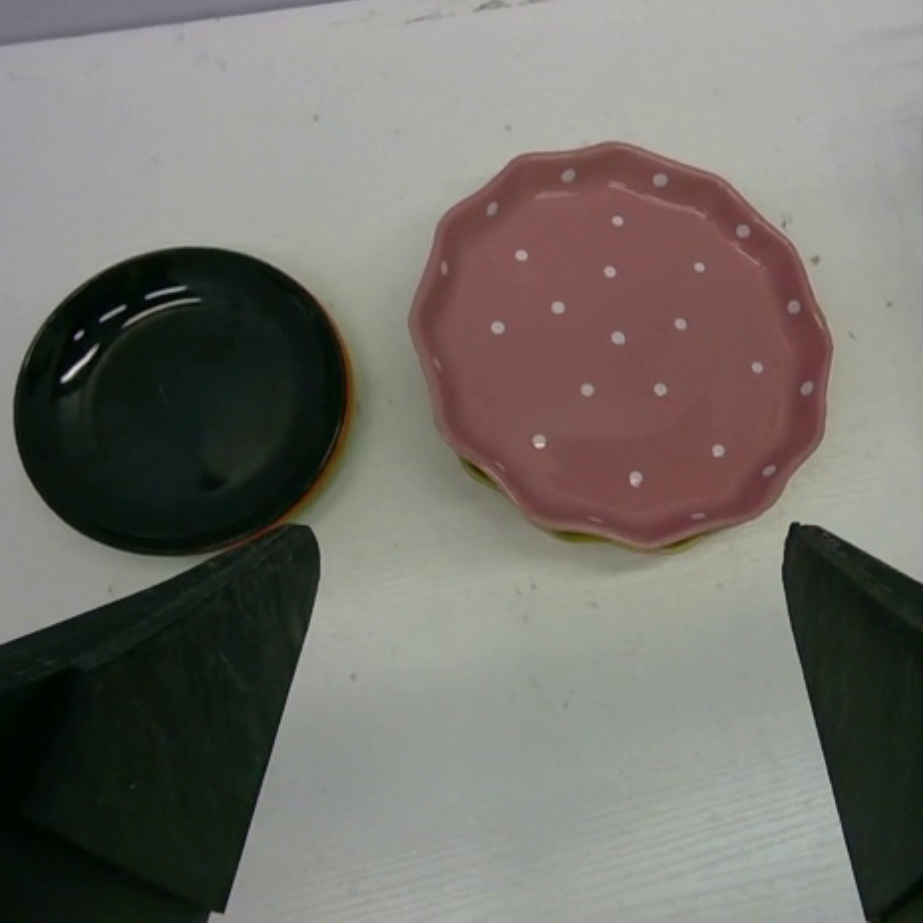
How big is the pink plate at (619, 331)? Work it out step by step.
Actual size ≈ 18.8 cm
Edge pixels: (464, 201), (780, 489)
Size in pixels = sqrt((780 - 464)^2 + (489 - 201)^2) = 428 px
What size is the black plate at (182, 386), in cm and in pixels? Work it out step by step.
Actual size ≈ 15.2 cm
Edge pixels: (14, 401), (349, 401)
Size in pixels = 349 - 14 = 335 px
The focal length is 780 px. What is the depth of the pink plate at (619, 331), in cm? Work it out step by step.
Distance from the camera = focal length * actual size / size in pixels = 780 * 18.8 / 428 = 34.3 cm
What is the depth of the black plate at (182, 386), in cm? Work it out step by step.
Distance from the camera = focal length * actual size / size in pixels = 780 * 15.2 / 335 = 35.4 cm
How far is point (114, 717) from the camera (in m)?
0.09
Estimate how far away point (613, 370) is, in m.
0.35
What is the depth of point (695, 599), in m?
0.38
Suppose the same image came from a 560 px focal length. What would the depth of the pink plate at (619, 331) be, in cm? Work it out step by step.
Distance from the camera = focal length * actual size / size in pixels = 560 * 18.8 / 428 = 24.6 cm
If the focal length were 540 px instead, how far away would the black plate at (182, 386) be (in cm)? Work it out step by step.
Distance from the camera = focal length * actual size / size in pixels = 540 * 15.2 / 335 = 24.5 cm
